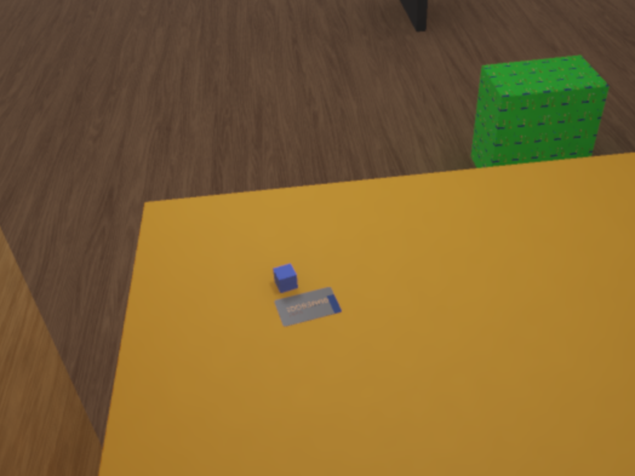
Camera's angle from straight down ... 50 deg
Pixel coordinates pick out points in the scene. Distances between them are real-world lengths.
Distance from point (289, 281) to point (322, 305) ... 6 cm
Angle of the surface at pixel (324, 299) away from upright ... 90 deg
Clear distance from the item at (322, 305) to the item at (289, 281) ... 1 cm
